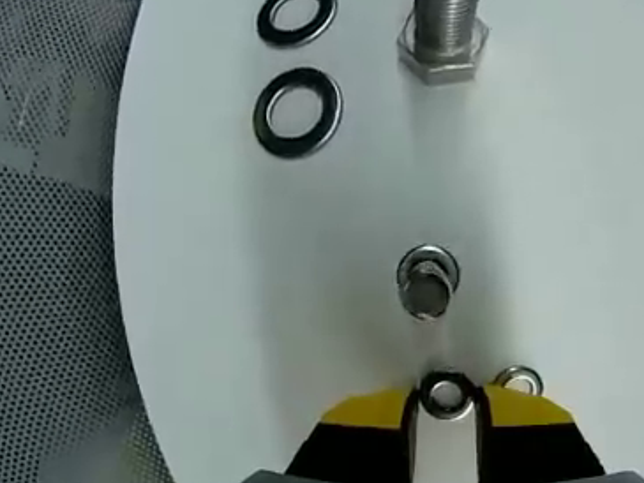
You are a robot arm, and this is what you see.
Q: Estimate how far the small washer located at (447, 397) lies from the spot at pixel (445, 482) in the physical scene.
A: 3.9 cm
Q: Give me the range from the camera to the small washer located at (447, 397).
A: 11.5 cm
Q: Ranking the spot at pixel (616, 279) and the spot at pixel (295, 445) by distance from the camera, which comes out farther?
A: the spot at pixel (295, 445)
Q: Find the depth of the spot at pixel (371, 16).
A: 12.8 cm
